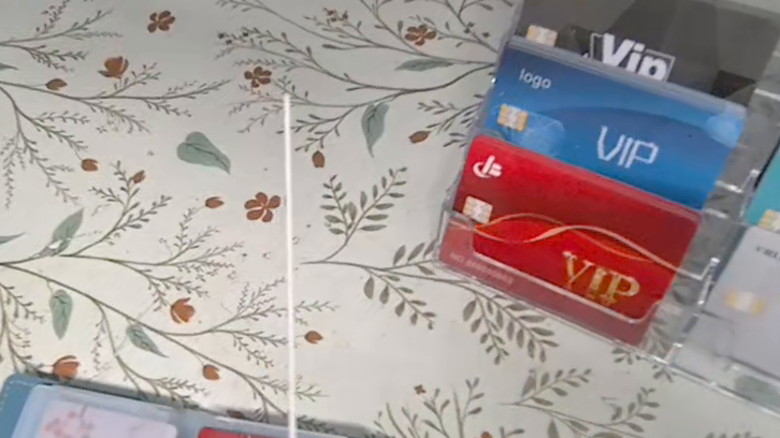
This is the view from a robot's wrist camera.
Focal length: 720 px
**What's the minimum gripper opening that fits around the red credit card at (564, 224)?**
4.6 centimeters

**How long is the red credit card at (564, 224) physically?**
8.6 centimeters

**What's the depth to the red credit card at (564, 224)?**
27.9 centimeters

